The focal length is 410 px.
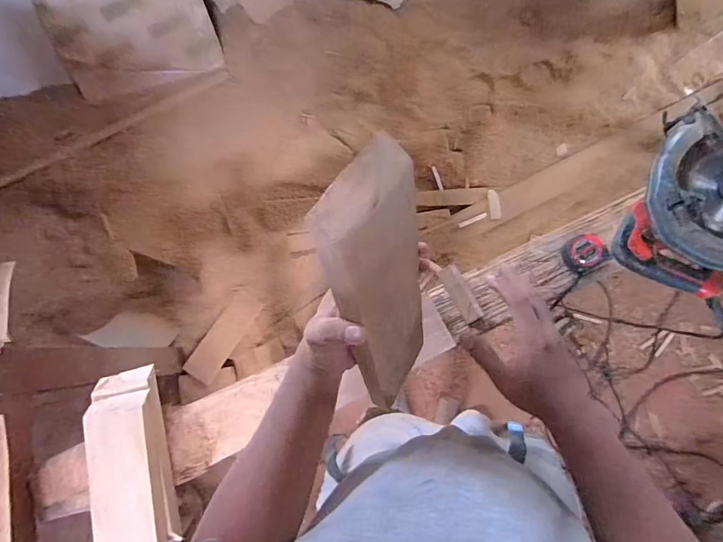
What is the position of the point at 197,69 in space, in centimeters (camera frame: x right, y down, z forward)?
(-67.9, -84.2, 172.2)

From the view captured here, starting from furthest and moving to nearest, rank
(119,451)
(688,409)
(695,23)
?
(695,23) → (688,409) → (119,451)

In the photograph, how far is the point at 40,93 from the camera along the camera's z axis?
5.512 feet

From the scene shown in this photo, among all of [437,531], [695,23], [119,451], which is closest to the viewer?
[437,531]

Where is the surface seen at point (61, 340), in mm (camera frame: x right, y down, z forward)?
(-1181, 277, 1655)

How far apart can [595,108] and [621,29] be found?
0.353m

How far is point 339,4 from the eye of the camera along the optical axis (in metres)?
1.636

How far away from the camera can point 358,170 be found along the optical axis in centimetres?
30.0

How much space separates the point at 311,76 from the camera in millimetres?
1762

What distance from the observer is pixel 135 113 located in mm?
1708

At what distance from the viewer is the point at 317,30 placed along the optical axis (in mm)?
1695

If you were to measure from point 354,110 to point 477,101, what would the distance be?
1.637 feet

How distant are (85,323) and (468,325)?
5.269 ft

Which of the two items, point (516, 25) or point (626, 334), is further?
point (516, 25)

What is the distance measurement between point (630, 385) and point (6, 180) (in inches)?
101.15

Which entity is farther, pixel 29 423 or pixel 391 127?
pixel 391 127

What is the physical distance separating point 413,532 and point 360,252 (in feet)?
0.706

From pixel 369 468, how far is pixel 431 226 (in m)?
1.236

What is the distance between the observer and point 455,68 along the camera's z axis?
5.533ft

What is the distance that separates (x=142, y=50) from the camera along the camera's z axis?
163.6 centimetres

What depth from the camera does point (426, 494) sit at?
0.359 metres

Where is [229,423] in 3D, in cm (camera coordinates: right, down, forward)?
(-25.0, 29.2, 78.9)
